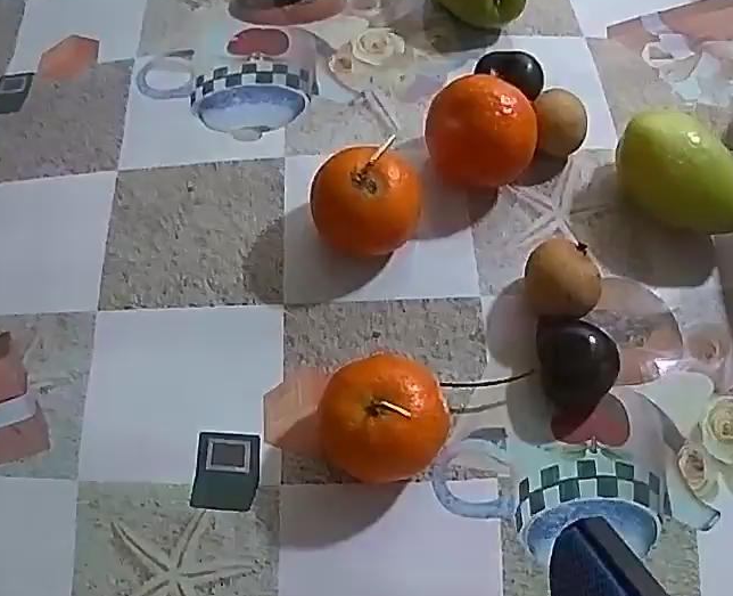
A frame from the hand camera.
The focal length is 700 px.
I'm trying to tell which is farther from the camera, the point at column 176, row 528 or the point at column 233, row 83.
Answer: The point at column 233, row 83
the depth at the point at column 383, row 198 (mm)?
Answer: 219 mm
Does the point at column 114, row 22 appear deeper in the image than the point at column 573, row 264?
Answer: Yes
Distance of the point at column 9, row 405 from camera < 500 mm?
Answer: Yes
Camera-to-point at column 595, row 396 range (mm)?
Answer: 211 mm
